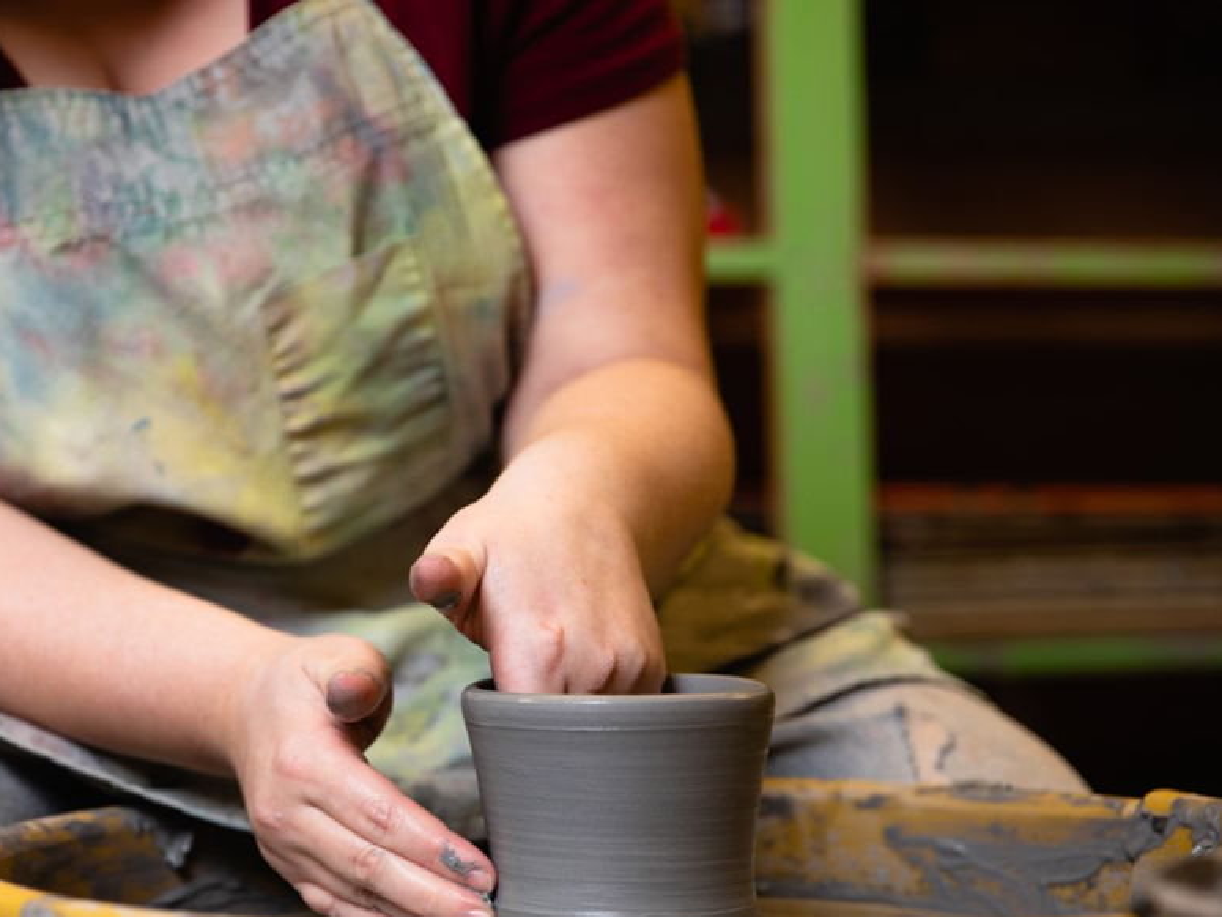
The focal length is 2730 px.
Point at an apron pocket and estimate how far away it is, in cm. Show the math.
Pixel: (361, 393)
Endpoints: (361, 536), (364, 256)
Size in pixels = √((364 − 361)² + (536 − 256)²) = 280 px
Actual size ≈ 15.6 cm
Distance = focal length × actual size / size in pixels = 2730 × 15.6 / 280 = 152.1 cm
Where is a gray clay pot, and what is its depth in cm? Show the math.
Pixel: (622, 805)
Endpoints: (482, 805), (755, 798)
Size in pixels = √((755 − 482)² + (805 − 798)²) = 273 px
Actual size ≈ 11.9 cm
Distance = focal length × actual size / size in pixels = 2730 × 11.9 / 273 = 119.0 cm
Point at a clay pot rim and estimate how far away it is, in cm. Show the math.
Pixel: (622, 706)
Endpoints: (463, 711), (773, 703)
Size in pixels = √((773 − 463)² + (711 − 703)²) = 310 px
Actual size ≈ 13.3 cm
Distance = focal length × actual size / size in pixels = 2730 × 13.3 / 310 = 117.1 cm
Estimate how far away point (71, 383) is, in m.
1.499
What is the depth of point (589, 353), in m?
1.553
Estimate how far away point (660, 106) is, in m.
1.589
